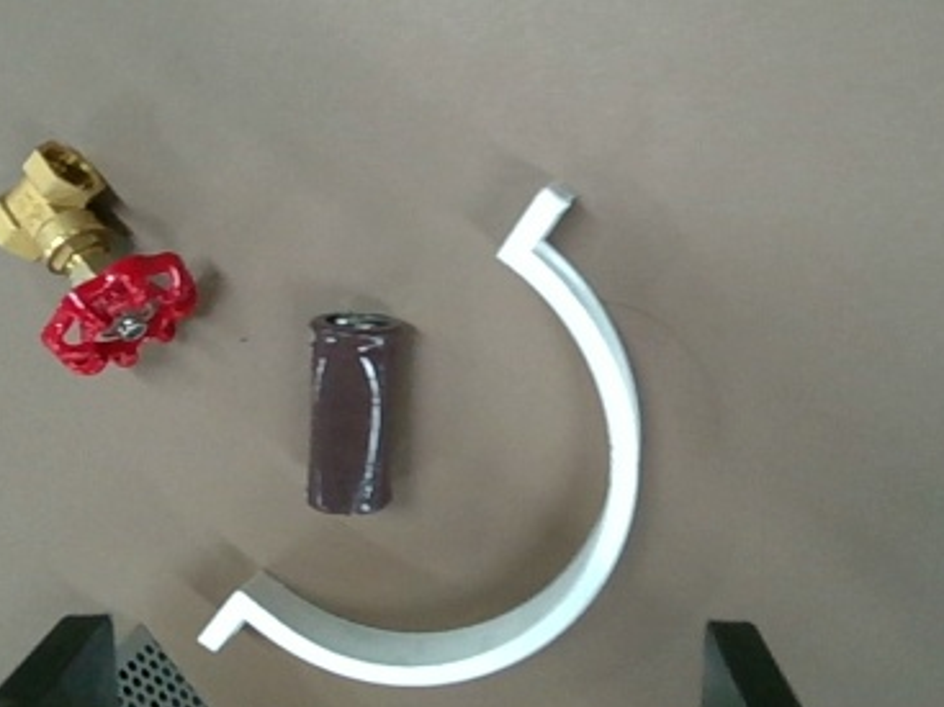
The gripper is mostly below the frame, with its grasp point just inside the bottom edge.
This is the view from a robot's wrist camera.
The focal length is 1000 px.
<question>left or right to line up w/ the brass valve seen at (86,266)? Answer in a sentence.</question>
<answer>Horizontally, the brass valve seen at (86,266) is offset from the gripper to the left.</answer>
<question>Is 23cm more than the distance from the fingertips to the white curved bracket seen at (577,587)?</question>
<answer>yes</answer>
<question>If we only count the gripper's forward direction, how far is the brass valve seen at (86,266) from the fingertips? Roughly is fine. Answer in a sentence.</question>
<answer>Along the gripper's pointing direction, the brass valve seen at (86,266) lies ahead of the fingertips by 17cm.</answer>
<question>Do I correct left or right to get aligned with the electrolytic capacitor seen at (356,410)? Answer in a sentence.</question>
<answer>To bring the tool in line with the electrolytic capacitor seen at (356,410), nudge it left.</answer>
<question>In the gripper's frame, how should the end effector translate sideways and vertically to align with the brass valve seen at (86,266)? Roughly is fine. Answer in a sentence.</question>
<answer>Aligning the claw with the brass valve seen at (86,266) in the tool frame takes 12cm left and 6cm up.</answer>
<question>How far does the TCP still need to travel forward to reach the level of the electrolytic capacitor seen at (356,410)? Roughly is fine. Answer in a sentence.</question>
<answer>Counting only the direction the gripper points, the electrolytic capacitor seen at (356,410) is ahead of the jaw tips by 15cm.</answer>
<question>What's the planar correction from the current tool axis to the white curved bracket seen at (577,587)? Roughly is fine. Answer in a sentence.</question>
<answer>In the gripper's frame, pointing the fingers straight at the white curved bracket seen at (577,587) calls for a shift of 4cm right and 4cm down.</answer>
